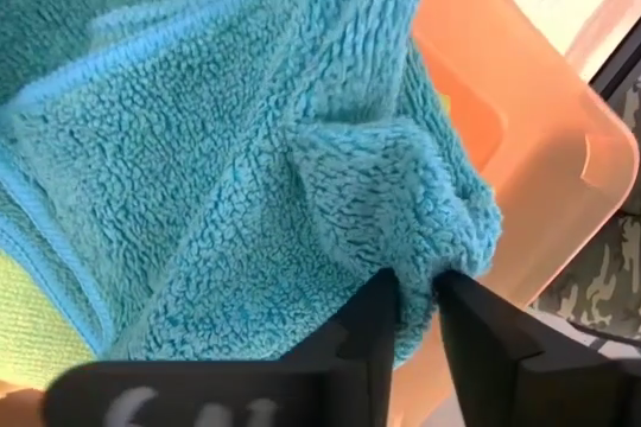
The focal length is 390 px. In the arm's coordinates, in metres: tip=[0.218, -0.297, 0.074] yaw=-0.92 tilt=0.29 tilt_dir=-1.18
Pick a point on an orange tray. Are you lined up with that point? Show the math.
Orange tray: at (534, 178)
Going straight down, the gripper lands at: (414, 284)
Error right in the picture ≈ 0.087 m
Error up in the picture ≈ 0.003 m
Picture right, in the arm's axes = (cos(yaw), sin(yaw)) = (cos(-0.92), sin(-0.92)) = (0.606, -0.796)
Picture up, in the arm's axes = (-sin(yaw), cos(yaw)) = (0.796, 0.606)
Move = error right * picture right + error up * picture up = 0.087 * (0.606, -0.796) + 0.003 * (0.796, 0.606) = (0.055, -0.067) m
Goal = tip + move = (0.218, -0.297) + (0.055, -0.067) = (0.273, -0.364) m
Distance to move = sqrt(0.055^2 + (-0.067)^2) = 0.087 m
Lined up (within 0.02 m)? 0.087 >= 0.02, so no
